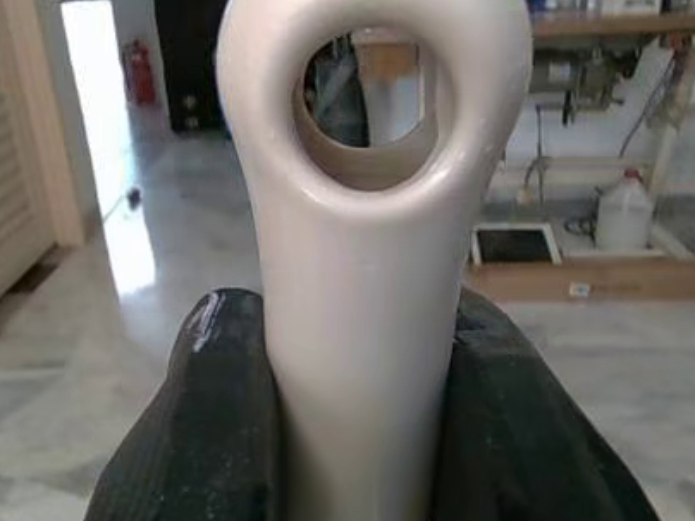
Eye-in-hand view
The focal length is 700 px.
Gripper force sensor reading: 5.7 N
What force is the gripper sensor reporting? 5.7 N
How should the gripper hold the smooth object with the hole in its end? Grip it firmly and evenly on both sides of its shaft, since its smooth surface could slip.
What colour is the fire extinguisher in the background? The fire extinguisher is red.
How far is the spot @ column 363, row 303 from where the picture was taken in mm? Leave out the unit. 67
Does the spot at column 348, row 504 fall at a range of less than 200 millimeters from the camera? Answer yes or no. yes
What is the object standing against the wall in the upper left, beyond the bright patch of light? A fire extinguisher
